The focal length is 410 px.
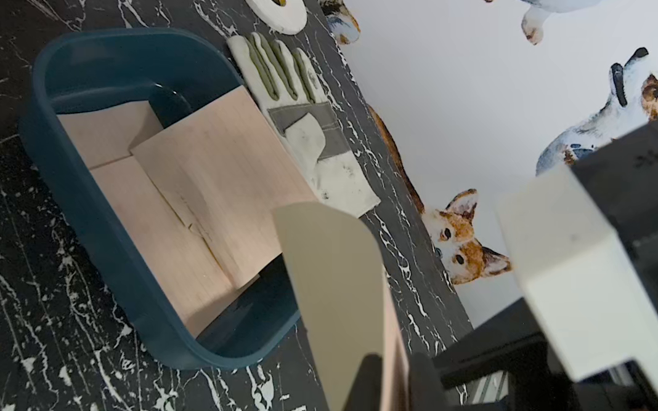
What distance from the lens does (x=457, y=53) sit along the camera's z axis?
25.33 inches

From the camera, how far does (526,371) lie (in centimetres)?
15.3

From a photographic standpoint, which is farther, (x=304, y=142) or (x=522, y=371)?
(x=304, y=142)

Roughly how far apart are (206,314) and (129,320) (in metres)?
0.06

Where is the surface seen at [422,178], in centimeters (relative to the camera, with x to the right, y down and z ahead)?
(17.2, -4.8, 73.1)

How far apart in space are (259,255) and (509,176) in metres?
0.44

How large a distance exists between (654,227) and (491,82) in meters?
0.62

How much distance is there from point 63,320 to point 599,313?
313 mm

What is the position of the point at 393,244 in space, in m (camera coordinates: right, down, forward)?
(0.096, 0.050, 0.603)

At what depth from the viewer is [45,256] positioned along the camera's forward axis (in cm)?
30.4

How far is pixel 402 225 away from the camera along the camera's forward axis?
2.097ft

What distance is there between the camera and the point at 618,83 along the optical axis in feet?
1.70

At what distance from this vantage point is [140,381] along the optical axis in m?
0.32

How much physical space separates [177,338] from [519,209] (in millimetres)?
241

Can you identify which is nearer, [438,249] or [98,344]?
[98,344]

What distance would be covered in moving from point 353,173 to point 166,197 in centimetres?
27.4

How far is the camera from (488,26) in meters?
0.60

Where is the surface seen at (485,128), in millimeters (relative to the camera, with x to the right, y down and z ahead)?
(261, -119, 646)

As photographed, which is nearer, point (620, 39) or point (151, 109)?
point (151, 109)

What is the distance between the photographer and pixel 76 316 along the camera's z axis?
0.31 m

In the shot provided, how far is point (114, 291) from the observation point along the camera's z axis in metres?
0.31

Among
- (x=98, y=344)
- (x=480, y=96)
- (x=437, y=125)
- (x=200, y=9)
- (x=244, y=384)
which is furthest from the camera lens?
(x=437, y=125)

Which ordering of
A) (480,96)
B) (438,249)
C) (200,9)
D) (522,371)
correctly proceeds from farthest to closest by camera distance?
1. (438,249)
2. (480,96)
3. (200,9)
4. (522,371)
